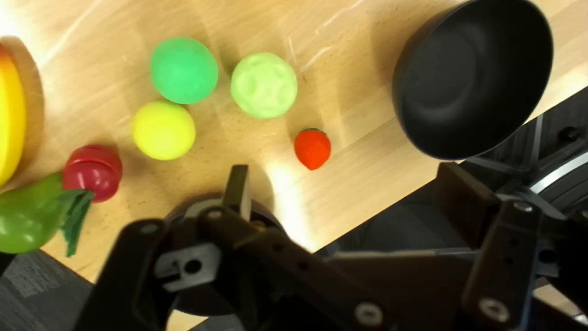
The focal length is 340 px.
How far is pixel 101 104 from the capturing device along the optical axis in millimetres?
346

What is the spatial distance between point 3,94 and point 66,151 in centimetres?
8.7

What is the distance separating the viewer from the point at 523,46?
1.165ft

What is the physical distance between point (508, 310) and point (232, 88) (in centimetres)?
29.5

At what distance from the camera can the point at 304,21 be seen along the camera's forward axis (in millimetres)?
343

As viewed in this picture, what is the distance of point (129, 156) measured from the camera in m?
0.377

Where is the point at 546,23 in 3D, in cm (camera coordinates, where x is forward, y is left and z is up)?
(32.0, -24.0, 13.8)

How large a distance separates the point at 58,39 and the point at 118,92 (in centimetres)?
6.5

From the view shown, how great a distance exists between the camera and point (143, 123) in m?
0.318

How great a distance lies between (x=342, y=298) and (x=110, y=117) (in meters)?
0.357

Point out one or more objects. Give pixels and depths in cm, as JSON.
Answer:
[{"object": "toy strawberry", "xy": [312, 149], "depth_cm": 37.4}, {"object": "empty black bowl", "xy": [475, 78], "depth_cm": 39.6}]

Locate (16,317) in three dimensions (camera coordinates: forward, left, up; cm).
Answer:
(146.9, 122.1, -65.7)

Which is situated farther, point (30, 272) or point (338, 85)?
point (30, 272)

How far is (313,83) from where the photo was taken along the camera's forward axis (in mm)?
375

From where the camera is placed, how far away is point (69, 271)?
144.5cm

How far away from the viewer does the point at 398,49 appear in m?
0.373

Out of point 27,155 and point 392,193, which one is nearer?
point 27,155

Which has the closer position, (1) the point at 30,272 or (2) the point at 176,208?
(2) the point at 176,208
